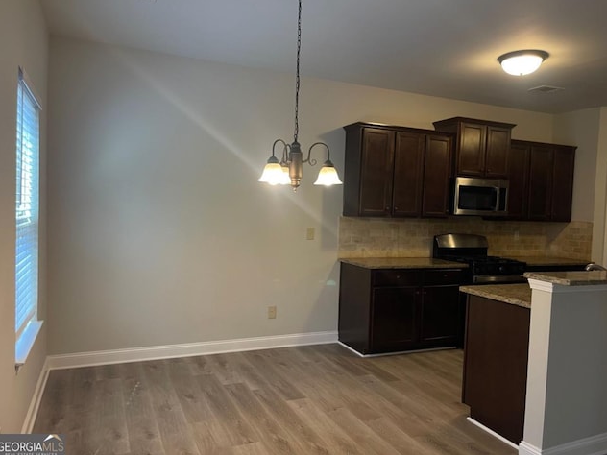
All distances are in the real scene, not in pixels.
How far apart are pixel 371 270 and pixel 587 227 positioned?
10.1 ft

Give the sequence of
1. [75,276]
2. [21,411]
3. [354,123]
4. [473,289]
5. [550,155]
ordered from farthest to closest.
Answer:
[550,155], [354,123], [75,276], [473,289], [21,411]

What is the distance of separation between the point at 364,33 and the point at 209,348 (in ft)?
9.92

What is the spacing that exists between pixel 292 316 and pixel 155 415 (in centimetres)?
183

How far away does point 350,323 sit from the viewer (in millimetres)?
4498

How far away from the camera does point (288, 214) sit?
14.6 feet

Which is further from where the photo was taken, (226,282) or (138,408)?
(226,282)

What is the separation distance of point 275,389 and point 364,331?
116 cm

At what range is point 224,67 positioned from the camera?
4.13 meters

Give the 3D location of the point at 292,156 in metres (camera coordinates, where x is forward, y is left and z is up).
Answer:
(2.51, 0.06, 0.40)

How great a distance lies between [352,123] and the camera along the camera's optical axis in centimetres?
462

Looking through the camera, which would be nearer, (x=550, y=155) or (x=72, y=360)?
(x=72, y=360)

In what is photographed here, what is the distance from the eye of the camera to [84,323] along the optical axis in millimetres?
3769

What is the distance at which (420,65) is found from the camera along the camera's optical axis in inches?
156

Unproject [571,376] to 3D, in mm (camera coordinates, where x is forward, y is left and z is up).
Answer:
(2523, -1512, -841)

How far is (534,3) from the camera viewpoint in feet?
8.90

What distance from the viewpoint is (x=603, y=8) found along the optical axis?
2.75 metres

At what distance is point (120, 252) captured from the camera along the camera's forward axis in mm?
3856

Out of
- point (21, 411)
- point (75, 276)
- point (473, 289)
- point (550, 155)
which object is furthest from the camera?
point (550, 155)

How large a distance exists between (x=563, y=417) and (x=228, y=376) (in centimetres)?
236

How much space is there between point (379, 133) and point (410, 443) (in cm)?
281

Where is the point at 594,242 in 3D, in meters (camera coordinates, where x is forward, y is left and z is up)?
(5.35, -3.47, -0.18)
